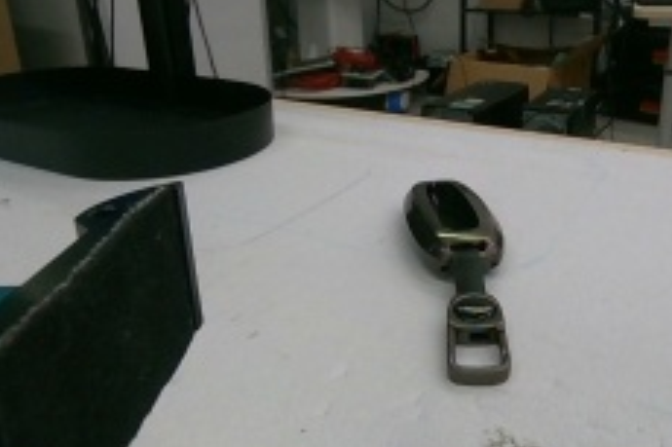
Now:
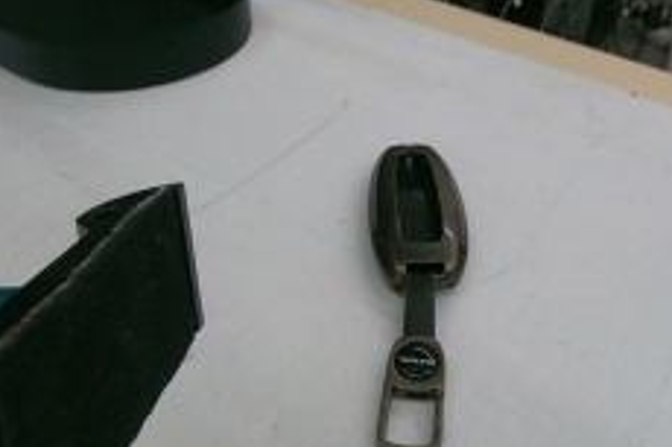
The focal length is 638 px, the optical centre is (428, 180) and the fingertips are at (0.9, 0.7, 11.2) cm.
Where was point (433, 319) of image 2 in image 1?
[483, 284]
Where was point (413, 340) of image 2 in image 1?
[467, 296]
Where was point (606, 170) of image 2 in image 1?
[613, 193]
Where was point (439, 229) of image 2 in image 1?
[477, 220]
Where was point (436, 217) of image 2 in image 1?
[472, 215]
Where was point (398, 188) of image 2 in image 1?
[432, 203]
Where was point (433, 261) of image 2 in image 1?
[476, 239]
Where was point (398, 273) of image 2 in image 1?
[444, 254]
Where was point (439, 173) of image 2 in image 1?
[467, 193]
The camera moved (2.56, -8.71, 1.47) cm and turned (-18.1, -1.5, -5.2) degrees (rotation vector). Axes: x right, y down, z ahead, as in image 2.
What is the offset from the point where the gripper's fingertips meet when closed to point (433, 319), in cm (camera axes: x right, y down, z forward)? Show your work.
In image 1: (483, 284)
Lens distortion: small
With the camera's turn undone = (483, 284) rotated by (18.1, 1.5, 5.2) degrees = (499, 86)
Shift in y = 86 - 319 = -233 px
Pixels from centre = 86 - 180 = -94 px
Depth = (focal length * move down - pixels from centre * move ahead) / shift = (638 * (-8.71) - (-94) * 1.47) / (-233) = (-5556.98 - (-138.18)) / (-233) = -5418.8 / (-233) = 23.3 cm
Right of the camera = (x - centre x) * depth / focal length = (433 - 428) * 23.3 / 638 = 0.2 cm
Down from the camera = (y - centre y) * depth / focal length = (319 - 180) * 23.3 / 638 = 5.1 cm
Offset = (right, down, depth) - fingertips = (0.2, 5.1, 23.3) - (0.9, 0.7, 11.2) = (-0.7, 4.4, 12.1) cm
Between the fingers? no
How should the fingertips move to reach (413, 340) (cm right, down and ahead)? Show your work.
In image 1: (467, 296)
Lens distortion: small
With the camera's turn undone = (467, 296) rotated by (18.1, 1.5, 5.2) degrees = (482, 97)
Shift in y = 97 - 340 = -243 px
Pixels from centre = 97 - 180 = -83 px
Depth = (focal length * move down - pixels from centre * move ahead) / shift = (638 * (-8.71) - (-83) * 1.47) / (-243) = (-5556.98 - (-122.01)) / (-243) = -5434.97 / (-243) = 22.4 cm
Right of the camera = (x - centre x) * depth / focal length = (413 - 428) * 22.4 / 638 = -0.5 cm
Down from the camera = (y - centre y) * depth / focal length = (340 - 180) * 22.4 / 638 = 5.6 cm
Offset = (right, down, depth) - fingertips = (-0.5, 5.6, 22.4) - (0.9, 0.7, 11.2) = (-1.4, 4.9, 11.2) cm
Between the fingers? no
